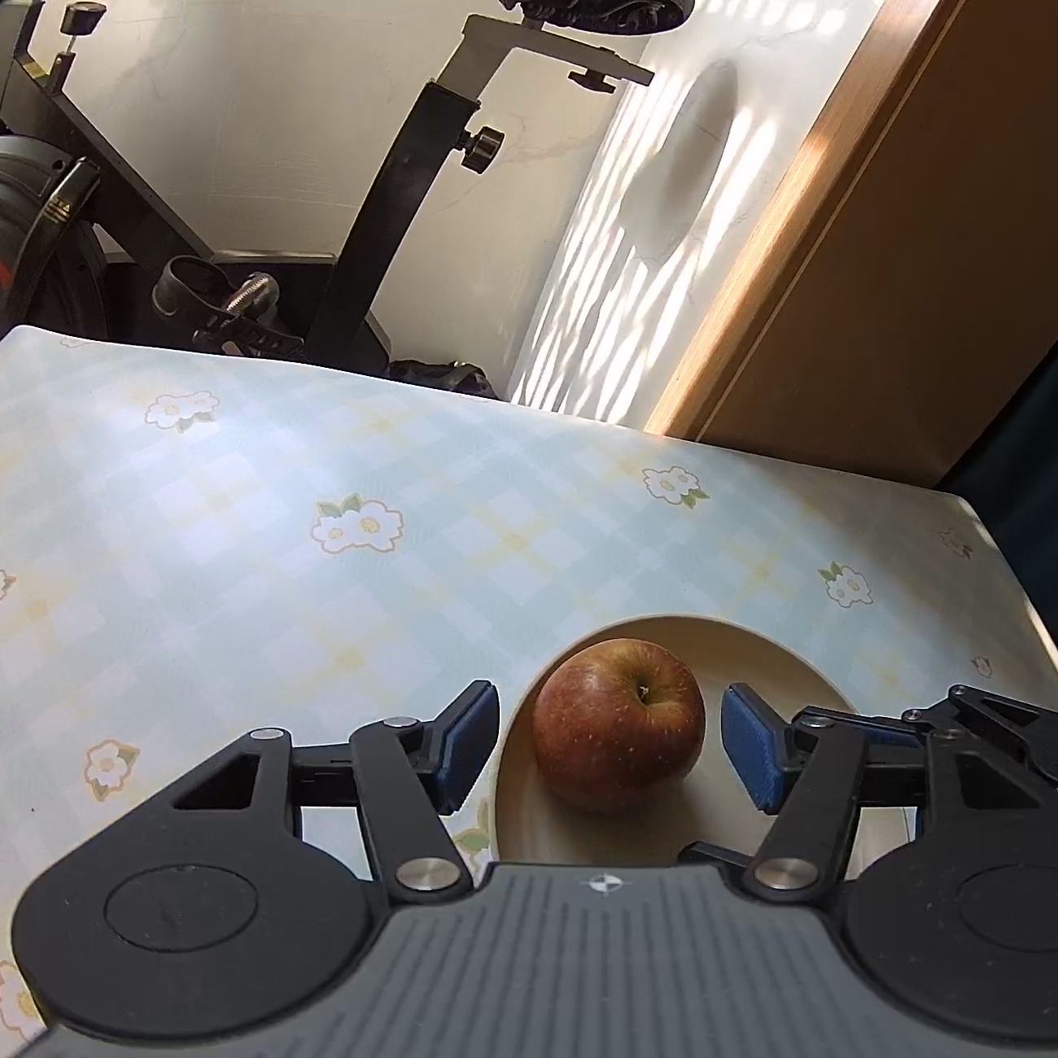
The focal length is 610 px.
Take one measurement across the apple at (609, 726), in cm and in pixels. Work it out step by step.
Physical size ≈ 5.3 cm
Endpoints: (537, 763), (696, 683)
Size in the image = √((696 - 537)² + (763 - 683)²) = 178 px
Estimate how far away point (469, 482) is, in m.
0.322
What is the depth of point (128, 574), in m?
0.205
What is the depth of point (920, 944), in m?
0.044
